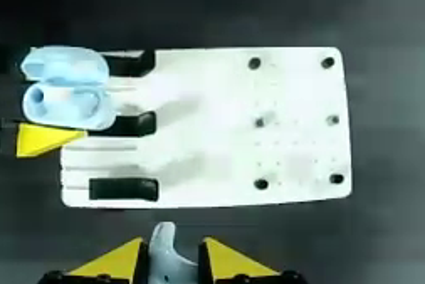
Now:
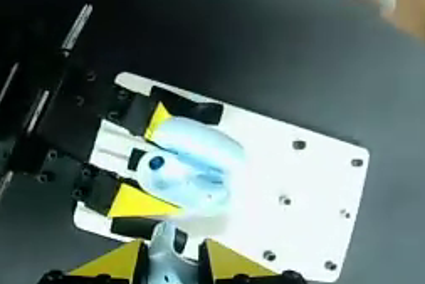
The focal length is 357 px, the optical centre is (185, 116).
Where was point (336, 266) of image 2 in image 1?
[344, 177]
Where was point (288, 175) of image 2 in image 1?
[253, 97]
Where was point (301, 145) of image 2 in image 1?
[256, 63]
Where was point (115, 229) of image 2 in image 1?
[93, 193]
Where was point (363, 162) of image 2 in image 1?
[335, 60]
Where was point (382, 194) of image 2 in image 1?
[371, 88]
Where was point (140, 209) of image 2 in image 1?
[41, 142]
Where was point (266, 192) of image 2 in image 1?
[235, 120]
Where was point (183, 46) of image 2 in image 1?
[115, 13]
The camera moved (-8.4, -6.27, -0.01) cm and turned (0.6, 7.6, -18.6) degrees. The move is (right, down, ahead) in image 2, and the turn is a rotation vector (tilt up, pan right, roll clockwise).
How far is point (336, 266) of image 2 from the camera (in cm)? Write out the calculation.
Match in image 1: (344, 177)
Lens distortion: too large to triangulate
Estimated depth: about 35.3 cm
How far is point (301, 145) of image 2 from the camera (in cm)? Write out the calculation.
Match in image 1: (256, 63)
Lens distortion: too large to triangulate
Estimated depth: about 36.0 cm
